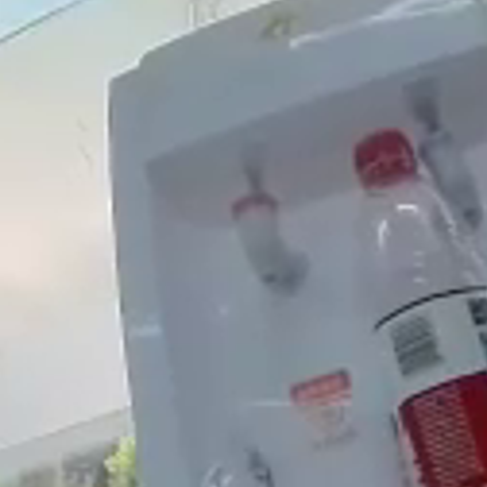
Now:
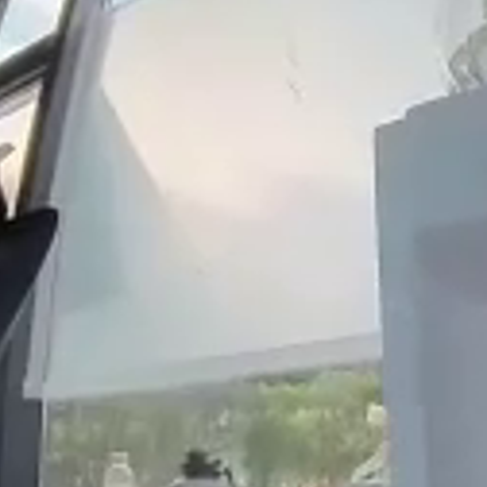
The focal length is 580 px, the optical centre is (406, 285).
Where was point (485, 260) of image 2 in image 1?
[221, 176]
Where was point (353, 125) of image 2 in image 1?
hidden
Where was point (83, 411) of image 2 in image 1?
out of view
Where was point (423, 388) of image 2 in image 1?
[163, 318]
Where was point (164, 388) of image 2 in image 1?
out of view
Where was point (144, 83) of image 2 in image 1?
out of view
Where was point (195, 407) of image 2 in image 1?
out of view
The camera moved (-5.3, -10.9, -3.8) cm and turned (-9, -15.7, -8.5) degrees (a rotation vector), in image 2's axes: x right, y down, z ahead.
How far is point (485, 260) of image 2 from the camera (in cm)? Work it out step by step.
Match in image 1: (221, 176)
Lens distortion: too large to triangulate
Depth by eye ≈ 37.2 cm
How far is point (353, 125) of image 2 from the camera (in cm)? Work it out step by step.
Match in image 1: hidden, so can't triangulate
Depth by eye ≈ 120.1 cm
